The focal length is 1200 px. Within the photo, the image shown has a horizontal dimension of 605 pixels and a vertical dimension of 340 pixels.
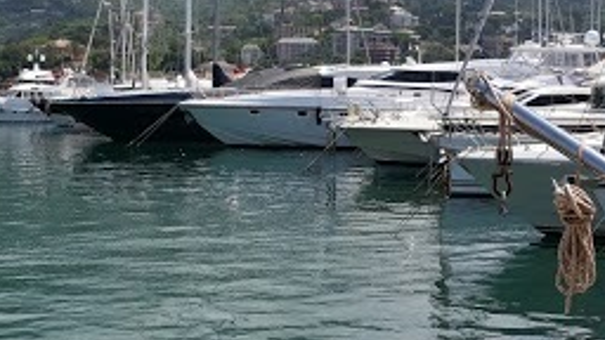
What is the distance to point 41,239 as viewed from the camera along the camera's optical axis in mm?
21393

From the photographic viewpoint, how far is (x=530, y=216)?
20.7 m

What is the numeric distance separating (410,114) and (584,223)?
104 ft

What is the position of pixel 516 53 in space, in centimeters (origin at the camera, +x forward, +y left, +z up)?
(5470, -959, 526)

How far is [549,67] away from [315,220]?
2927cm

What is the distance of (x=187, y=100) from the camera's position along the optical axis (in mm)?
45889

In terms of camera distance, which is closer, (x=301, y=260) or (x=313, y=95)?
(x=301, y=260)

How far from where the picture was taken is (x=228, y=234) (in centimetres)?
2232

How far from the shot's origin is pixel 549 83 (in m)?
40.1

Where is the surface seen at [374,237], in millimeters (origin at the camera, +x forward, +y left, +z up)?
(22025, -1307, -1227)

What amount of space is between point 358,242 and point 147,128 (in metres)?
27.3

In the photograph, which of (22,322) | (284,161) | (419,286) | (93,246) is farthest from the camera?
(284,161)

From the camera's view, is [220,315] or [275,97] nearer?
[220,315]

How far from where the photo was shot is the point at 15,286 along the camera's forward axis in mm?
16302

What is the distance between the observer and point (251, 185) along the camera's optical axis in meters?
32.3

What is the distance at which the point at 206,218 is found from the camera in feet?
81.5

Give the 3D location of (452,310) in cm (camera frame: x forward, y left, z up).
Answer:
(1517, -187, -176)

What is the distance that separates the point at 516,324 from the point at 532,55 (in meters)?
42.2

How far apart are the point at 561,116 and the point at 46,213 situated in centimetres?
1162

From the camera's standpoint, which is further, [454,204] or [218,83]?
[218,83]

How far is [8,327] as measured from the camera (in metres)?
13.5

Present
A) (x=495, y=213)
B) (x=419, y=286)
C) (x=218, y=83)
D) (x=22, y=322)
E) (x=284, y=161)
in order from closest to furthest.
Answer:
(x=22, y=322) < (x=419, y=286) < (x=495, y=213) < (x=284, y=161) < (x=218, y=83)

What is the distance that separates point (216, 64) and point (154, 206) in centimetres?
2190
